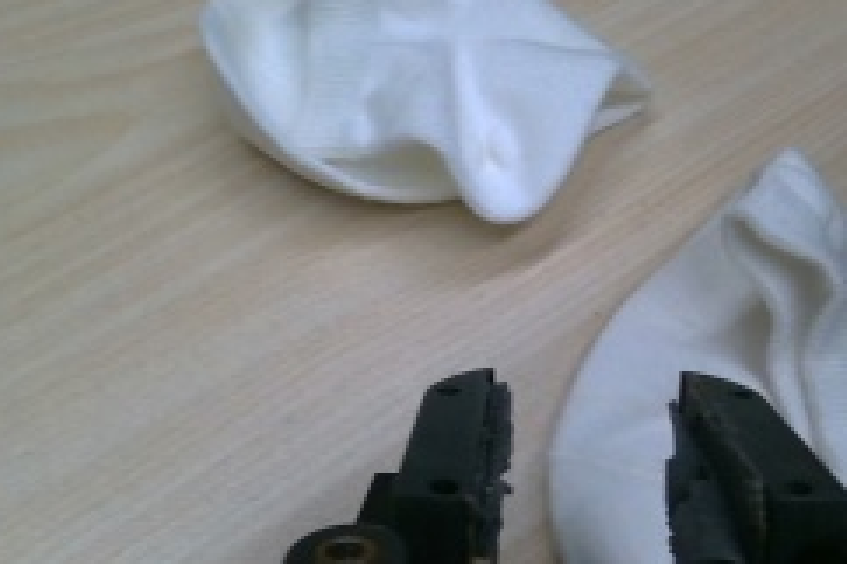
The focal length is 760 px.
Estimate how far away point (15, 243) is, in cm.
15.3
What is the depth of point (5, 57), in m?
0.18
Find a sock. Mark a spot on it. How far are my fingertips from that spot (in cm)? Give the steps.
Where the fingertips would meet: pixel (590, 450), depth: about 11.4 cm
Sock: pixel (425, 92), depth: about 16.0 cm
Ahead = object depth - fingertip depth = 16.0 - 11.4 = 4.6 cm
Right of the fingertips: about -3.1 cm
Down from the fingertips: about -7.2 cm
Total distance = sqrt(ahead^2 + right^2 + down^2) = sqrt(4.6^2 + (-3.1)^2 + (-7.2)^2) = 9.1 cm
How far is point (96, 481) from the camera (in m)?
0.13
